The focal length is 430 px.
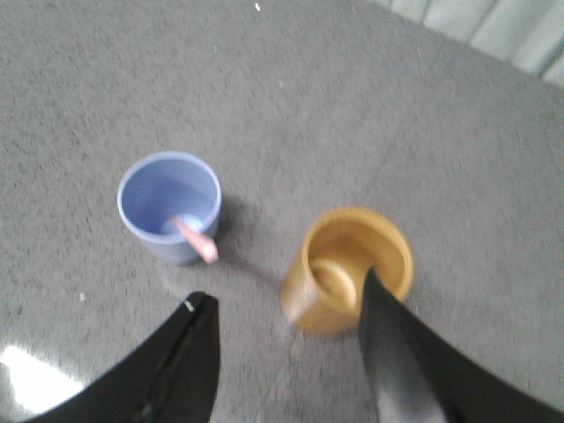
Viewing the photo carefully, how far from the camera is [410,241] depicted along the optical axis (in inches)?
18.32

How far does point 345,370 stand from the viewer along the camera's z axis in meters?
0.40

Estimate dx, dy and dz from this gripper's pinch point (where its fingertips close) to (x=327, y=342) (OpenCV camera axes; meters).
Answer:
(0.042, 0.101, 0.293)

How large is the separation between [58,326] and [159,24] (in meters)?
0.38

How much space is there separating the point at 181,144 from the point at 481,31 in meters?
0.42

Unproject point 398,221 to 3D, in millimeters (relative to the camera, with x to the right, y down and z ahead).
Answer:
(130, 22, 473)

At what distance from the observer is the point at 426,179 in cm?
50.1

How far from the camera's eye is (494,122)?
54.8 cm

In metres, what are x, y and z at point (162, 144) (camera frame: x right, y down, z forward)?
(-0.129, -0.062, 0.479)

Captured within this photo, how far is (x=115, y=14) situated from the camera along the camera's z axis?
55.0cm

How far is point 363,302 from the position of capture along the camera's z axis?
10.6cm

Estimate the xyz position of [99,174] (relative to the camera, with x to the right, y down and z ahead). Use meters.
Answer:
(-0.188, -0.028, 0.456)

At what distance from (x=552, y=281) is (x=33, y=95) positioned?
0.60 meters

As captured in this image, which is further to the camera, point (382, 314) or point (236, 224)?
point (236, 224)

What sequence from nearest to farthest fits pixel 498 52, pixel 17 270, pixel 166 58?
pixel 17 270 < pixel 166 58 < pixel 498 52

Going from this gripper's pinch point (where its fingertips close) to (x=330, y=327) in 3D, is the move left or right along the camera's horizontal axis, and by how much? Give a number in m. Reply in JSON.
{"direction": "right", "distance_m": 0.038}

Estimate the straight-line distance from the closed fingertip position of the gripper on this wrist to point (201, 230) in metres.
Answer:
0.22

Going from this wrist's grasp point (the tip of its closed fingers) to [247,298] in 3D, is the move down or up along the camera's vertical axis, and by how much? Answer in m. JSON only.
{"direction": "down", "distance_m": 0.062}

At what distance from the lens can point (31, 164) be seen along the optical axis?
0.45 m

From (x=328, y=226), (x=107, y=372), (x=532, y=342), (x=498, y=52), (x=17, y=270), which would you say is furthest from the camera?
(x=498, y=52)

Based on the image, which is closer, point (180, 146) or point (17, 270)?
point (17, 270)

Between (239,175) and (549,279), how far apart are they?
0.35 meters

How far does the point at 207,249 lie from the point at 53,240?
22.4 cm

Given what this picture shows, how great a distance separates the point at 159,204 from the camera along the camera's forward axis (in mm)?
404

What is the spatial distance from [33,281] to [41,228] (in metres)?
0.05

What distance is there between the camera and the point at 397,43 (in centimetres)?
58.7

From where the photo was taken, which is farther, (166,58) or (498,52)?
(498,52)
